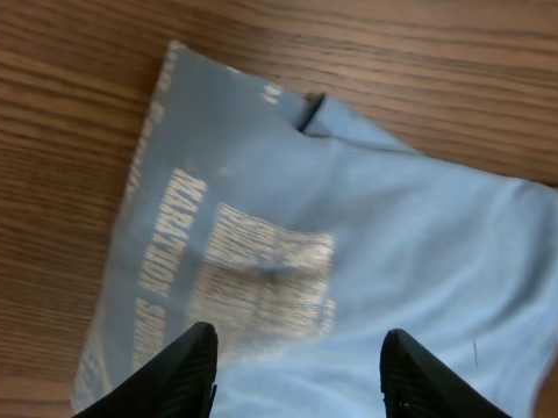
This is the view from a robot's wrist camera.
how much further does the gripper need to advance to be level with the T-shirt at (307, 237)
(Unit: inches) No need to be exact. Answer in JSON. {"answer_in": 4}
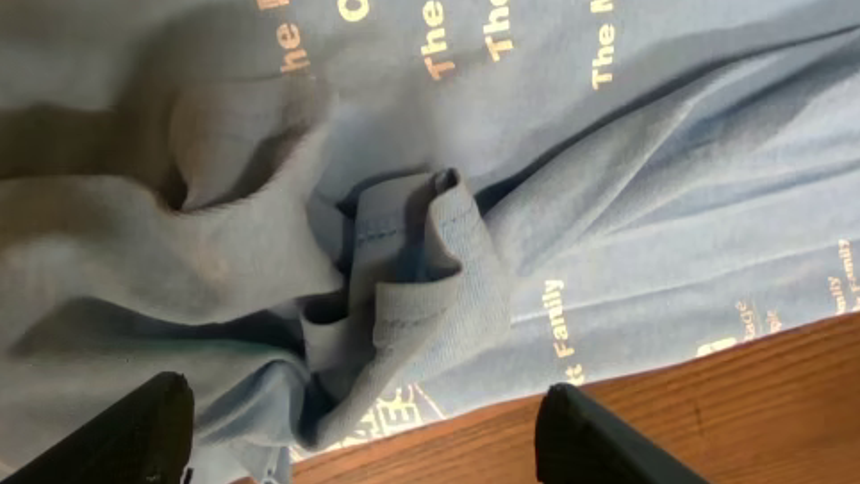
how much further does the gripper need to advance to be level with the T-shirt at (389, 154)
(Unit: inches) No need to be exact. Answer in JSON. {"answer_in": 4}
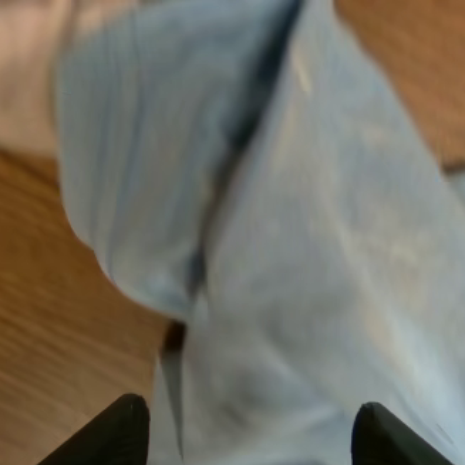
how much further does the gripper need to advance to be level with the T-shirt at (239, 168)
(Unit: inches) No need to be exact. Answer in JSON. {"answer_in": 3}
